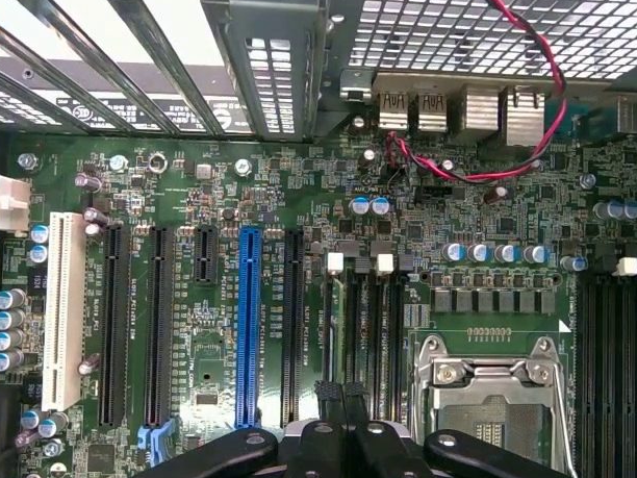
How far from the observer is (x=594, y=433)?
197mm

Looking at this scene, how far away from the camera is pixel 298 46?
10.6cm

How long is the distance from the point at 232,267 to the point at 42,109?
0.330ft

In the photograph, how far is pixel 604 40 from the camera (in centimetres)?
13.8

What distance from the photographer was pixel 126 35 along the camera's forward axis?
0.352ft

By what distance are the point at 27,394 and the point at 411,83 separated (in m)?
0.220

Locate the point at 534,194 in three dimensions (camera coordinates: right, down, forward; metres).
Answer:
(0.108, -0.022, 0.204)

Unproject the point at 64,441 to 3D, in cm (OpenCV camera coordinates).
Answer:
(-11.9, 9.4, 18.9)

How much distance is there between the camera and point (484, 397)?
19.0 centimetres

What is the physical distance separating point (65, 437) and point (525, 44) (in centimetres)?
25.3

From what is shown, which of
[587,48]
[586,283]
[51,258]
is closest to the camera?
[587,48]

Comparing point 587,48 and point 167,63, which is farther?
point 587,48

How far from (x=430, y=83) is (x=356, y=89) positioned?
31 mm

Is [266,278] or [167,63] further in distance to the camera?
[266,278]

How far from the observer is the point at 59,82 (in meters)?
0.138

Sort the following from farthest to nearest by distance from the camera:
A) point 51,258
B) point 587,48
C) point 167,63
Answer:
point 51,258 → point 587,48 → point 167,63

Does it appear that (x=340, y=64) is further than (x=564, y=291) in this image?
No

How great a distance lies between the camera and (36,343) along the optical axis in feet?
0.620

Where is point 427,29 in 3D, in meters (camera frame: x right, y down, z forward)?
(0.036, -0.069, 0.134)

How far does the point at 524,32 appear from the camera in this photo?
0.134m

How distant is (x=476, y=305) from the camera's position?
196mm

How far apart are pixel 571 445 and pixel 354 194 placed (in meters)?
0.163

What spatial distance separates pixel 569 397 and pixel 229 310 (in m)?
0.173
